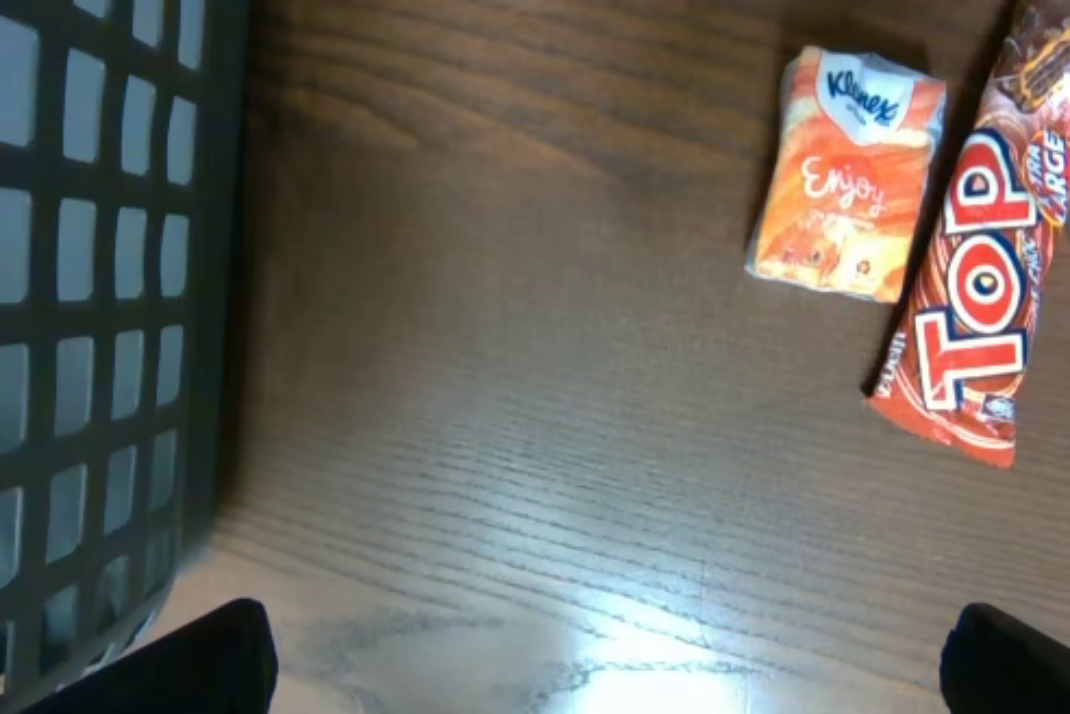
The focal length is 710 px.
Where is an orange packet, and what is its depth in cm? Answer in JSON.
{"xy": [862, 105], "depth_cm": 22.6}
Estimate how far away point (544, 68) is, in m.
0.26
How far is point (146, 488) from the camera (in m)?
0.23
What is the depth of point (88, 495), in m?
0.20
